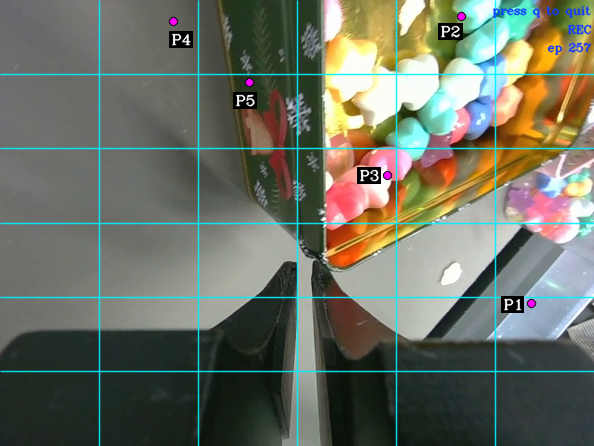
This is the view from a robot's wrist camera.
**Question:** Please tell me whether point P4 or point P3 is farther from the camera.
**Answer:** point P3

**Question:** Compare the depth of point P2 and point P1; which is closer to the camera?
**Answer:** point P2

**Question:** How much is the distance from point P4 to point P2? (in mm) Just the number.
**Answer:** 118

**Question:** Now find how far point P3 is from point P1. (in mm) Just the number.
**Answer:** 479

